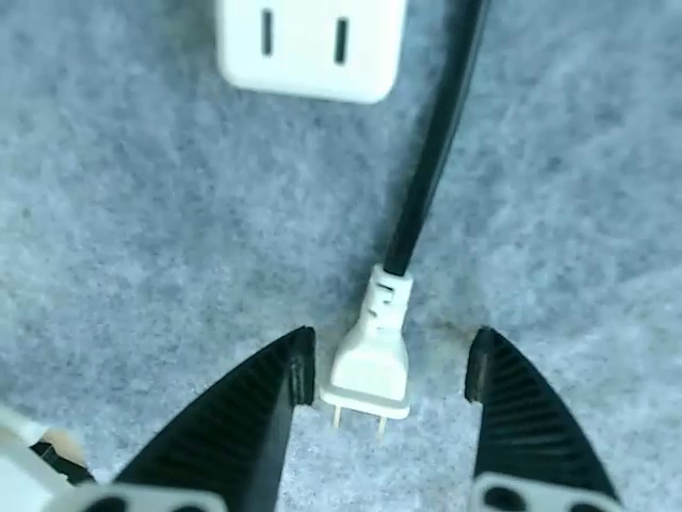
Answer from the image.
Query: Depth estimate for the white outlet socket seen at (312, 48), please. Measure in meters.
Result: 0.080 m
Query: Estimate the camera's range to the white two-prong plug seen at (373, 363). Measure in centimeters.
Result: 12.2 cm
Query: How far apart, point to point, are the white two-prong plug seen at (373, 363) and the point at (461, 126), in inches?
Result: 2.4 in
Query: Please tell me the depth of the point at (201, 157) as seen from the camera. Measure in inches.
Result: 4.2 in
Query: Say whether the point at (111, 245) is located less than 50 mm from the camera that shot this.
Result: no
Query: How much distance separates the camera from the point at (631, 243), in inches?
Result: 4.1 in
